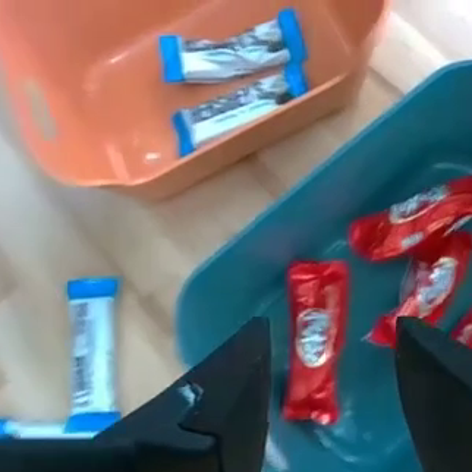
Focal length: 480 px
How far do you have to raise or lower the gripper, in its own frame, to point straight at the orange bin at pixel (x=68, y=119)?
3.6 centimetres up

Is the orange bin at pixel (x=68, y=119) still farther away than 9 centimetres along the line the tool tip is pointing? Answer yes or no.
Yes

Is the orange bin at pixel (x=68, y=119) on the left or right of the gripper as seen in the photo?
left

